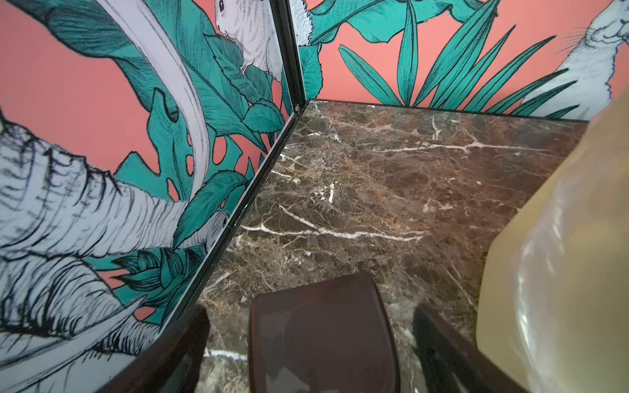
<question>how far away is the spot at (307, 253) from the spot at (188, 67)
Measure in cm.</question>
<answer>30cm.</answer>
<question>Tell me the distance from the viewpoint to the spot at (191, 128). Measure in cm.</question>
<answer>32cm.</answer>
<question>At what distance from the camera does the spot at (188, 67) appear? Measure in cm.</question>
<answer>30cm.</answer>
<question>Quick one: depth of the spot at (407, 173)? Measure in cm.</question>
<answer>39cm.</answer>
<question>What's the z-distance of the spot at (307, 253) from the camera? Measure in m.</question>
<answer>0.33m.</answer>
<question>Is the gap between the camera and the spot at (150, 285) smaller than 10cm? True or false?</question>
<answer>False.</answer>
